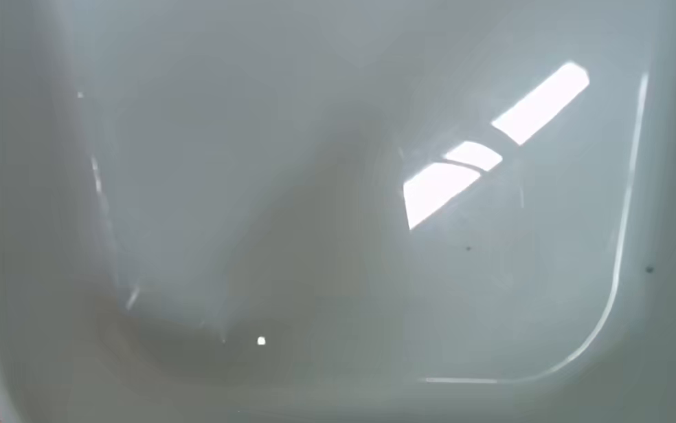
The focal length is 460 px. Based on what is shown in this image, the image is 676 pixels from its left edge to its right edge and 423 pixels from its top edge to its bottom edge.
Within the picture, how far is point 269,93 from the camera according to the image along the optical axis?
8.2 centimetres

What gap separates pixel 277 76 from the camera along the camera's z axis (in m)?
0.082

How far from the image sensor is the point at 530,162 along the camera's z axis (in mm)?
82

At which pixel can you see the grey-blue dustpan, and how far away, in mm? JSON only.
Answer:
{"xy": [365, 133], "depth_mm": 83}

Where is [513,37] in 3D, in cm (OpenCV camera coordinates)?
(3.1, -2.9, 8.0)

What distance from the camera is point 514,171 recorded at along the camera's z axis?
3.23 inches

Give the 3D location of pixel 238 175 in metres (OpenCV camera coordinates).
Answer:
(-0.018, -0.006, 0.086)

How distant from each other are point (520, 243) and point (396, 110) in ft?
0.107

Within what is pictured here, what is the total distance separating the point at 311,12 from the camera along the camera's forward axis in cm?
8.0

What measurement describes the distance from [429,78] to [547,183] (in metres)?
0.028

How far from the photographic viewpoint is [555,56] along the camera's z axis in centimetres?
8.0

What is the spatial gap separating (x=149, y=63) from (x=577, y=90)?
0.075 meters

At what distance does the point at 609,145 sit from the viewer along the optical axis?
0.265 feet

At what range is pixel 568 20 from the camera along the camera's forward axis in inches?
3.12

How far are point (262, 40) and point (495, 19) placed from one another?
0.041 meters
